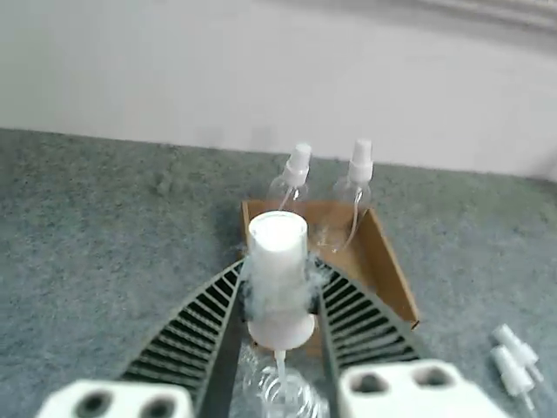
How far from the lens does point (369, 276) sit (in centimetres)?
42.8

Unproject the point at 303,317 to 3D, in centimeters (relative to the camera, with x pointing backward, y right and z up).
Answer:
(-12.0, 0.8, -3.4)

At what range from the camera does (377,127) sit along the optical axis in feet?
1.795

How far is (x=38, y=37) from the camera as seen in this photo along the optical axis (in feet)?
1.370

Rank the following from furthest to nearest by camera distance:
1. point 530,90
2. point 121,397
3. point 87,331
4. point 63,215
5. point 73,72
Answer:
1. point 530,90
2. point 73,72
3. point 63,215
4. point 87,331
5. point 121,397

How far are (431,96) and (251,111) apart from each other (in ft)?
0.781

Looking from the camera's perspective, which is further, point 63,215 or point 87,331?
point 63,215

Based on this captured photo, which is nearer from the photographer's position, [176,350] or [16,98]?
[176,350]

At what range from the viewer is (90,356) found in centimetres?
31.9

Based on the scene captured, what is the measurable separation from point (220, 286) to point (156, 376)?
39 millimetres

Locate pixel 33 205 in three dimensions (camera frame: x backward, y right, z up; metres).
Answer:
(-0.410, -0.253, 0.003)

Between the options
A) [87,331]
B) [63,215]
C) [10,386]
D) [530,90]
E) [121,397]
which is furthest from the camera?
[530,90]

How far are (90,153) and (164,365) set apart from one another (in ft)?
1.479

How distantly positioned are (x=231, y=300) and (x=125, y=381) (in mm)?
38

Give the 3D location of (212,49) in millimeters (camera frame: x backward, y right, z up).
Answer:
(-447, -74, 180)

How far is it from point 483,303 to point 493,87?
28.6 cm

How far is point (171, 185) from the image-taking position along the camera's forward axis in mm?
467

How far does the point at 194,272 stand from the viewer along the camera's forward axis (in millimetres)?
392

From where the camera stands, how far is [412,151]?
58.4cm

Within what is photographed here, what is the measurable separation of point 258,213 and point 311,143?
0.169 m

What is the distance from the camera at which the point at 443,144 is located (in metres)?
0.581

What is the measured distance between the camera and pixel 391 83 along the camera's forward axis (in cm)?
50.2

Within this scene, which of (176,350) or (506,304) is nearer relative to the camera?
(176,350)
